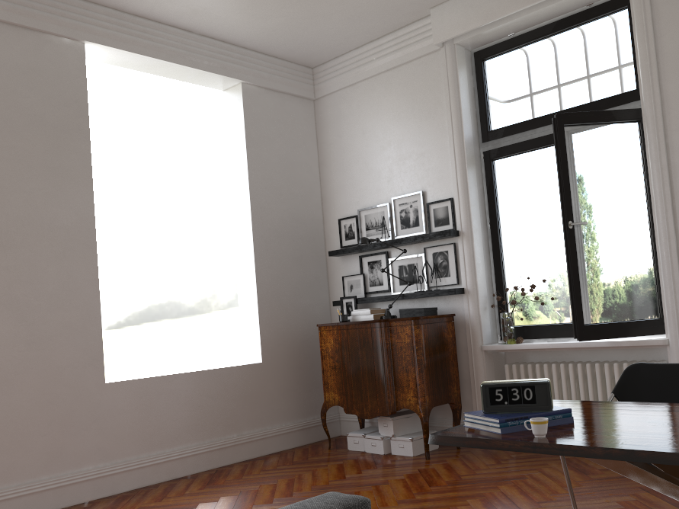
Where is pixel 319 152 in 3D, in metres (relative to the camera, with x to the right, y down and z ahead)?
(-0.22, -1.12, 7.43)

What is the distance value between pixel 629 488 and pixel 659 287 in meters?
1.62

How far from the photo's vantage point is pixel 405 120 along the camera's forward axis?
6632 millimetres

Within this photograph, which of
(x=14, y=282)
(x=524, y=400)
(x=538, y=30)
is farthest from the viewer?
(x=538, y=30)

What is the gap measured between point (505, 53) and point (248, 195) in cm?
273

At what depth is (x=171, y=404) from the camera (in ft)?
18.7

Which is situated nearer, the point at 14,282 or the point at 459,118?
the point at 14,282

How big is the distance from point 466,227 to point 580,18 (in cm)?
195

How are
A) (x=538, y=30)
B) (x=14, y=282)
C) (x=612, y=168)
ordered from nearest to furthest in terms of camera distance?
1. (x=14, y=282)
2. (x=612, y=168)
3. (x=538, y=30)

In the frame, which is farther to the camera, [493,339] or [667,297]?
[493,339]

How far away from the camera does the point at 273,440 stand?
6.46 m

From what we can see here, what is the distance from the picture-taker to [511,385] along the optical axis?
2.69m

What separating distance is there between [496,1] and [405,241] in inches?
86.6

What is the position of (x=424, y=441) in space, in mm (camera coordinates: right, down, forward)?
(717, 1573, 5636)

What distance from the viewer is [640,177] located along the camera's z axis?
17.4 feet

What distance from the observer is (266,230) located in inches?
266

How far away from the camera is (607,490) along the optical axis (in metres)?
4.35

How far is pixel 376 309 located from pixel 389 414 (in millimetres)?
1021

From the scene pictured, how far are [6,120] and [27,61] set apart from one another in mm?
525

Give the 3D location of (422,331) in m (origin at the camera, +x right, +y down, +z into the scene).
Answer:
(0.71, 0.66, 5.75)

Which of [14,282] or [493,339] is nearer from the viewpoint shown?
[14,282]

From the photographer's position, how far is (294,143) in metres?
7.20

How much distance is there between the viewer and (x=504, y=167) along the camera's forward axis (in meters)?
6.21
